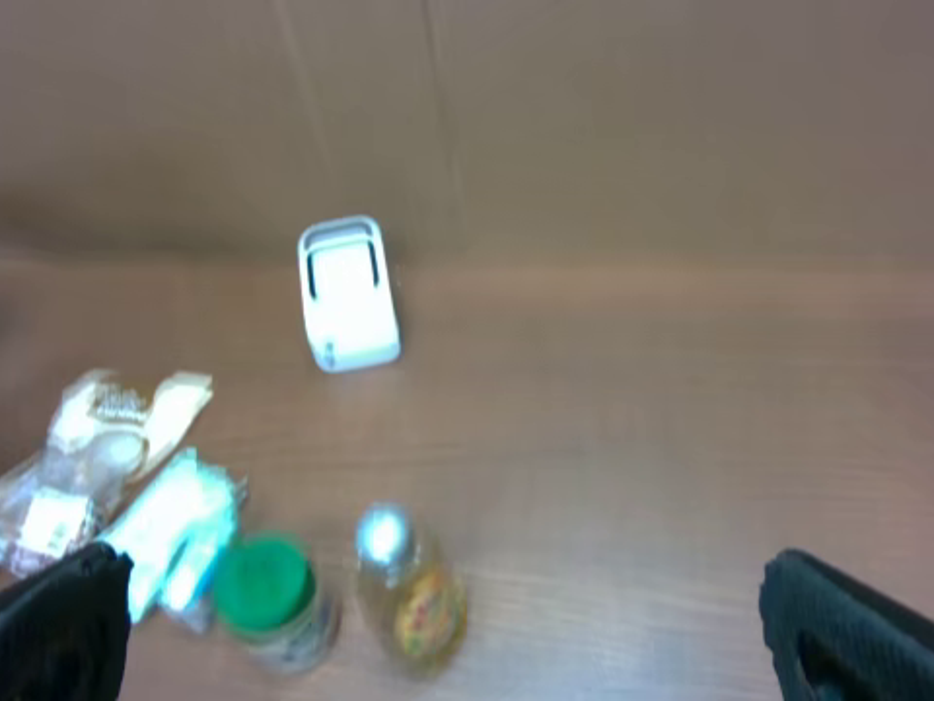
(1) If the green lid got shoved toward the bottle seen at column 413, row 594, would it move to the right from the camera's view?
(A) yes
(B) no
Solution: A
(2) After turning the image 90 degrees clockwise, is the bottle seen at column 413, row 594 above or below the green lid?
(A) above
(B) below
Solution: B
